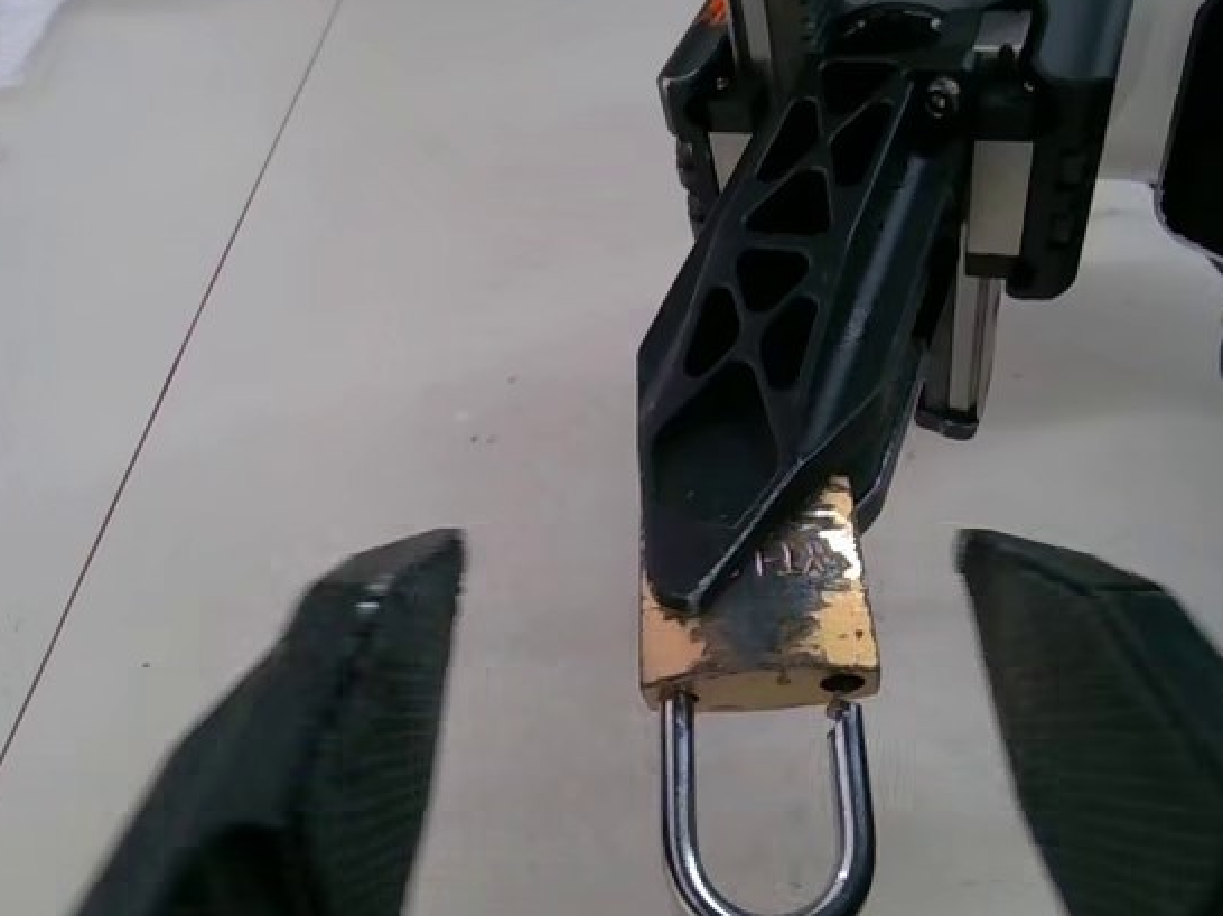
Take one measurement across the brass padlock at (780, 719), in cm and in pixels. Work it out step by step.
Actual size ~ 2.2 cm
Endpoints: (661, 736), (861, 709)
Apparent size = sqrt((861 - 661)**2 + (736 - 709)**2) = 202 px
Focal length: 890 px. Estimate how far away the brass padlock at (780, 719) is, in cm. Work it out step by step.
Depth = focal length * actual size / apparent size = 890 * 2.2 / 202 = 9.7 cm
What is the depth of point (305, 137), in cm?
40.1
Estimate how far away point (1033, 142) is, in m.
0.113
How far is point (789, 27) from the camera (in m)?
0.119
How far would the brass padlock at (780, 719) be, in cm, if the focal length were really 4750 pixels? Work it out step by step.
Depth = focal length * actual size / apparent size = 4750 * 2.2 / 202 = 51.7 cm
